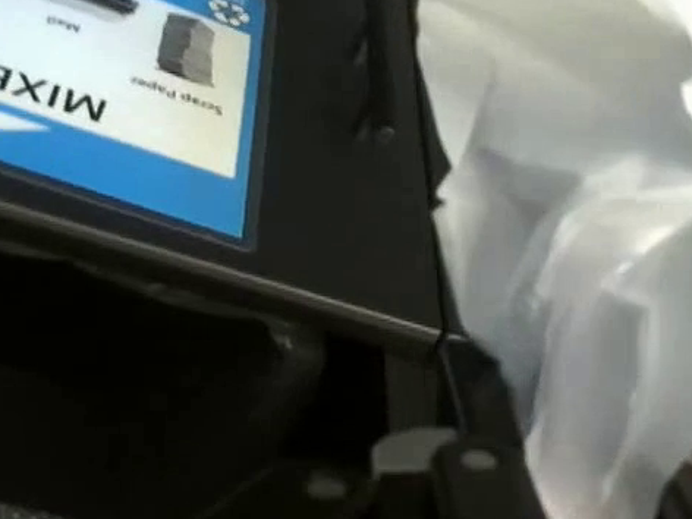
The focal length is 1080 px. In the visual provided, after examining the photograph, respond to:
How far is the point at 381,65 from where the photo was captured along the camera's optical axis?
559mm

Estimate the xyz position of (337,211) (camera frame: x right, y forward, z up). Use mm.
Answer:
(-4, 510, 23)

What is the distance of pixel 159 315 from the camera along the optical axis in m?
0.54

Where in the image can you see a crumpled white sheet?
(625, 98)

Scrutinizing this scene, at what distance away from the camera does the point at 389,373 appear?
1.518 ft

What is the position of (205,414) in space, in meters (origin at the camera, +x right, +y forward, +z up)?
(-0.075, 0.572, -0.083)

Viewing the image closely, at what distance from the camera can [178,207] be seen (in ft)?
1.53

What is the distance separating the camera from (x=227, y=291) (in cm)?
45.9

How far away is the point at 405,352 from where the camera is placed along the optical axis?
48.5 cm

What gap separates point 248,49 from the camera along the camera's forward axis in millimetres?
581

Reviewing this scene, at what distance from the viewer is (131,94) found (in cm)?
51.0
